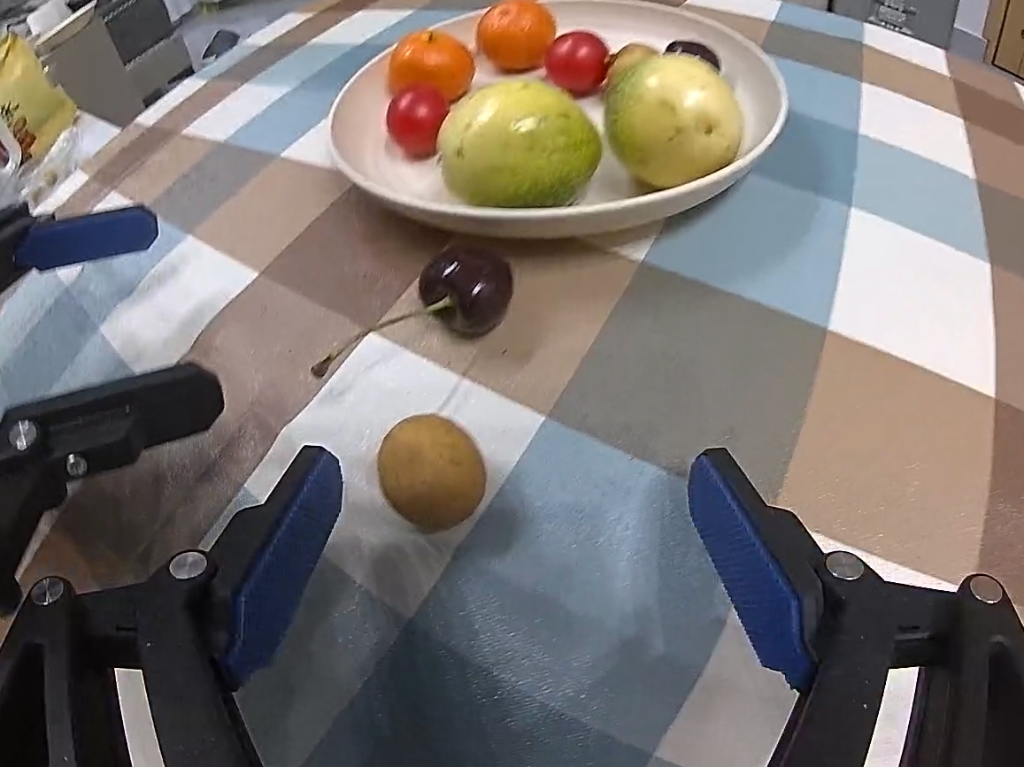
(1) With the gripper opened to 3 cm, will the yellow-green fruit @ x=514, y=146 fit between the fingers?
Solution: Nope
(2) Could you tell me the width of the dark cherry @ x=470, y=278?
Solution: 2.9 cm
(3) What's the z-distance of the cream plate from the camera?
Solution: 24.5 cm
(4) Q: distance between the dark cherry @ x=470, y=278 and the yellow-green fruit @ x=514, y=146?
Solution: 4.5 cm
